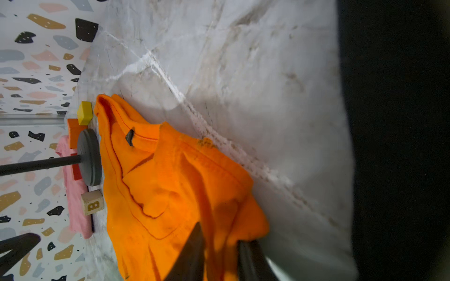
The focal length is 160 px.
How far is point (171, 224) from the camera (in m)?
0.120
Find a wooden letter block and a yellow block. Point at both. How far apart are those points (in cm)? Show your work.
Wooden letter block: at (92, 197), depth: about 31.0 cm
Yellow block: at (85, 109), depth: about 30.3 cm
Difference across the image: about 16.1 cm
Depth difference = 31.0 - 30.3 = 0.7 cm
Straight-line distance = sqrt(difference across the image^2 + depth difference^2) = sqrt(16.1^2 + 0.7^2) = 16.1 cm
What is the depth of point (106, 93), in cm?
24.6
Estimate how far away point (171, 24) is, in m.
0.126
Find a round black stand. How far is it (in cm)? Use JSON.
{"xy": [86, 159], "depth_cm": 29.5}
